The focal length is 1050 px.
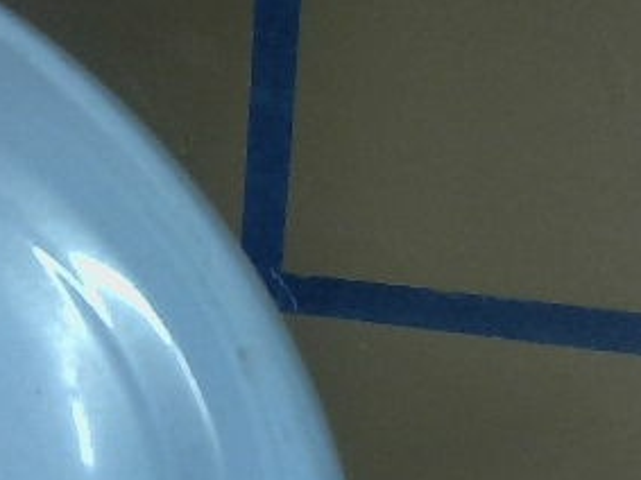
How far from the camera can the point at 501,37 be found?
0.718 ft

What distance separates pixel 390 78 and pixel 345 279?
47 mm

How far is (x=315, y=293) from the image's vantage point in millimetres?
240

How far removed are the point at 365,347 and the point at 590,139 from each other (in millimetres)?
68

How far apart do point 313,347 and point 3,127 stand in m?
0.11

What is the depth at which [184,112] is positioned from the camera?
23.1 centimetres

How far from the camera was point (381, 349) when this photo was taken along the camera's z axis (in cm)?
24.2

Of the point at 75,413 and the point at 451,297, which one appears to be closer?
the point at 75,413

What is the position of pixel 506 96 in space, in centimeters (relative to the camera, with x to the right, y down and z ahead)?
(3.9, -3.0, 22.2)

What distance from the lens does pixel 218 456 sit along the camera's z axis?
162 millimetres

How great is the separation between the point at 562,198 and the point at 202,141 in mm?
79

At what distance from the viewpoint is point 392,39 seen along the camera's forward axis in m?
0.22

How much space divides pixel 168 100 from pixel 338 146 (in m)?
0.04

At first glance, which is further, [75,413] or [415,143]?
[415,143]

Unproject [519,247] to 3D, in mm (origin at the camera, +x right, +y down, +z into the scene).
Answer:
(43, 2, 232)

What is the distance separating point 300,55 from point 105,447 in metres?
0.10

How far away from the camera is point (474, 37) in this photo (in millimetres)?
219

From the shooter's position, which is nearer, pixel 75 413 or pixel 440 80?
pixel 75 413

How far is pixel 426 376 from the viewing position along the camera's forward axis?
0.798 feet

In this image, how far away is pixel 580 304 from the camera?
0.768 ft

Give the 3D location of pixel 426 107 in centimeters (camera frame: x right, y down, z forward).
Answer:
(2.3, -2.8, 22.5)
